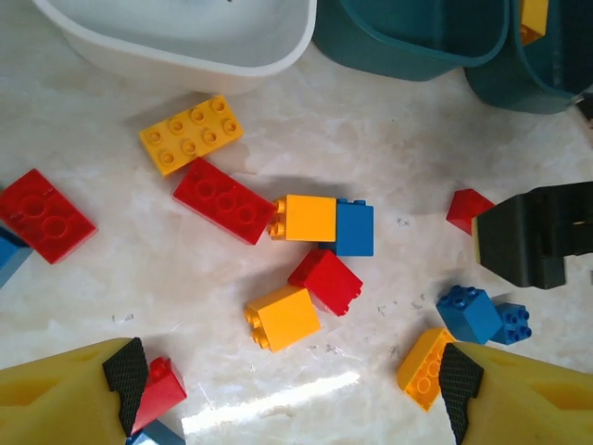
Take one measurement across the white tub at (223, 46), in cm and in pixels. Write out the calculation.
True size ≈ 14.3 cm
Edges: (72, 47), (306, 47)
Apparent size = 306 - 72 = 234 px
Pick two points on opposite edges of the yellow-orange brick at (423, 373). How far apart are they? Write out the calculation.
True size ≈ 6.2 cm
Edges: (409, 396), (448, 333)
Apparent size = √((448 - 409)² + (396 - 333)²) = 74 px
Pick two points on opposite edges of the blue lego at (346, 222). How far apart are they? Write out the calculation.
True size ≈ 3.9 cm
Edges: (345, 255), (347, 201)
Apparent size = √((347 - 345)² + (255 - 201)²) = 54 px
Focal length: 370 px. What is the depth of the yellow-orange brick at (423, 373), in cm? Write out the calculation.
Depth = focal length × true size / apparent size = 370 × 6.2 / 74 = 31.0 cm
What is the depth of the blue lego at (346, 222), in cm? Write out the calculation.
Depth = focal length × true size / apparent size = 370 × 3.9 / 54 = 26.7 cm
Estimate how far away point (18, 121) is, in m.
0.225
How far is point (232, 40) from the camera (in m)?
0.274
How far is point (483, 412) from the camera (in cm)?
7.5
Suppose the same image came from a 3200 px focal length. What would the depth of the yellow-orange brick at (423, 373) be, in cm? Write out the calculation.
Depth = focal length × true size / apparent size = 3200 × 6.2 / 74 = 268.1 cm
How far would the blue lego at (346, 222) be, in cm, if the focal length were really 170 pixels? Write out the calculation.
Depth = focal length × true size / apparent size = 170 × 3.9 / 54 = 12.3 cm
